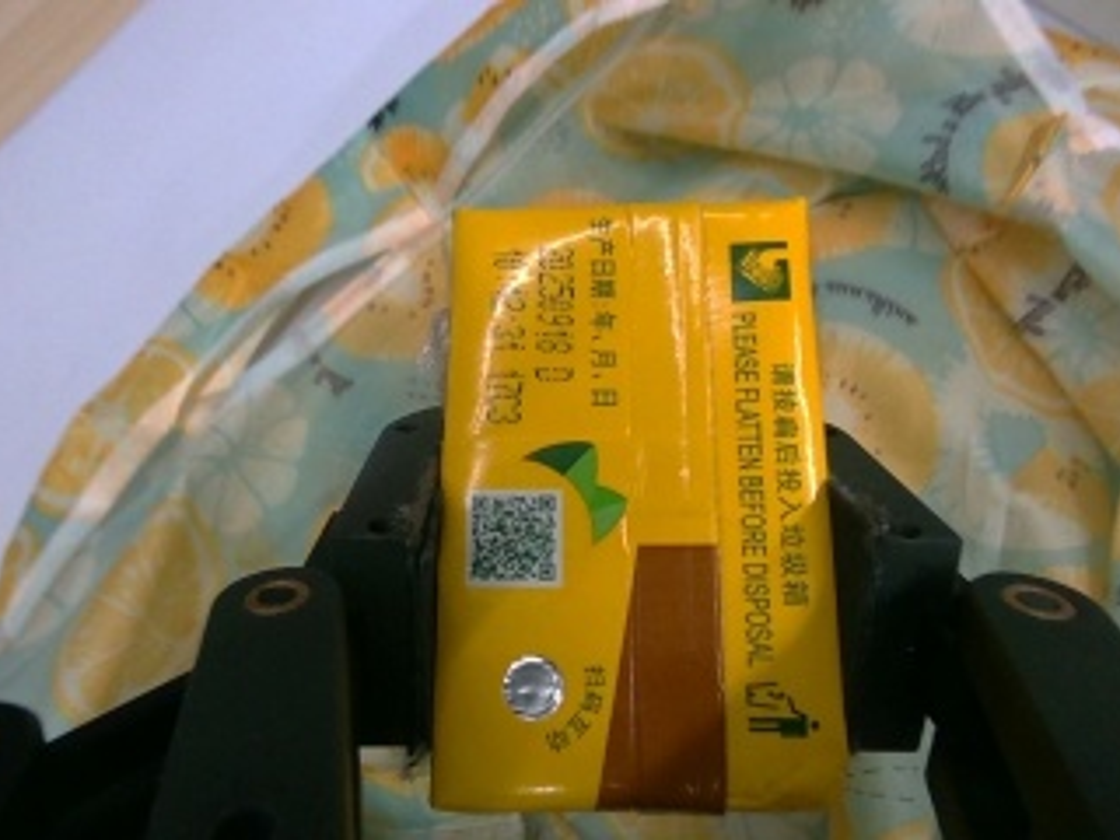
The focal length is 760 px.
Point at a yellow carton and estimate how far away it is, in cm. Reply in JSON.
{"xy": [638, 691], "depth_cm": 7.9}
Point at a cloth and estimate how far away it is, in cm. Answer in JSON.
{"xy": [1030, 173], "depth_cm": 14.9}
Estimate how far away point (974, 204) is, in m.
0.156
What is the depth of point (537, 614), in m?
0.081
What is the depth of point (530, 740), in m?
0.078
